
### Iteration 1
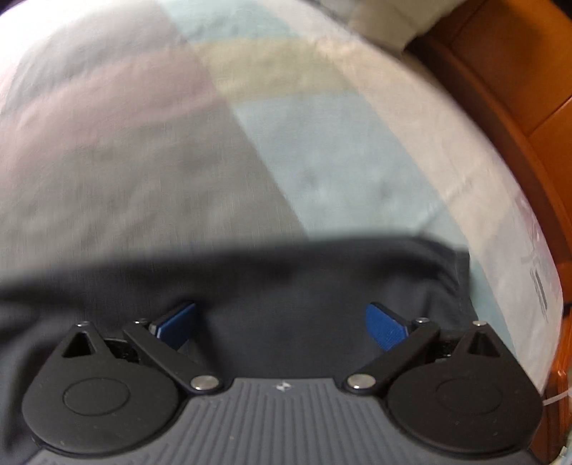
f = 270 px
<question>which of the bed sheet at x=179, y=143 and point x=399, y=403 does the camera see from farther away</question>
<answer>the bed sheet at x=179, y=143</answer>

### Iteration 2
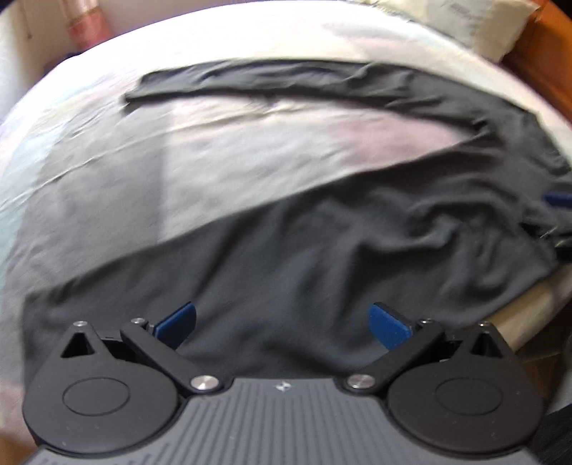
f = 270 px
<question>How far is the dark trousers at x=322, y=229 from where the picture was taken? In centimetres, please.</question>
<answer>19.7 cm</answer>
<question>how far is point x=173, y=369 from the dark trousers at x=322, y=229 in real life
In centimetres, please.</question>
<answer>15.1 cm</answer>
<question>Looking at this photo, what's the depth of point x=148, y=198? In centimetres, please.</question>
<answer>21.9 cm</answer>
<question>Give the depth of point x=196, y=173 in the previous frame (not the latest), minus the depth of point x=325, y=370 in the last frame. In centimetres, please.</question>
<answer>3.7 cm</answer>
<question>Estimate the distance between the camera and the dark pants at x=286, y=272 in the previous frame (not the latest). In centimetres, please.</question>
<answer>17.0 cm</answer>
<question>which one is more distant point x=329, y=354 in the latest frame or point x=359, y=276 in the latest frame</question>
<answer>point x=359, y=276 in the latest frame</answer>
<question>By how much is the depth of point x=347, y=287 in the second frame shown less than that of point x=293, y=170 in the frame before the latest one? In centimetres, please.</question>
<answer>3.9 cm</answer>
